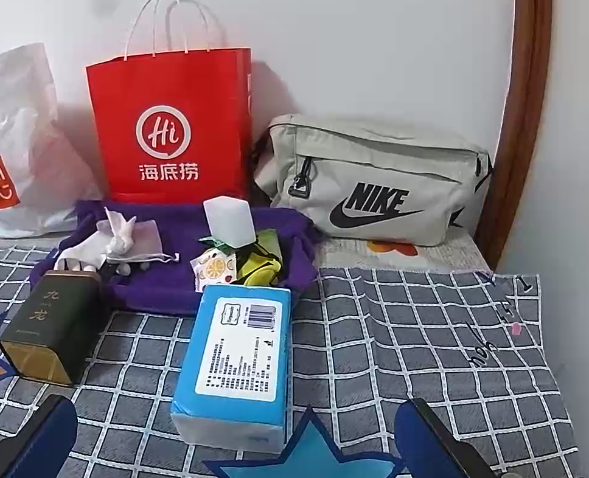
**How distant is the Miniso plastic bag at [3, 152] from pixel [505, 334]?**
75.0 centimeters.

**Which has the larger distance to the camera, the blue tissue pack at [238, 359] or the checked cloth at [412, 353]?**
The checked cloth.

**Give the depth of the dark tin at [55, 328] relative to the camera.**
29.8 centimeters.

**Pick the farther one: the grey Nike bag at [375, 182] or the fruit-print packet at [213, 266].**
The grey Nike bag.

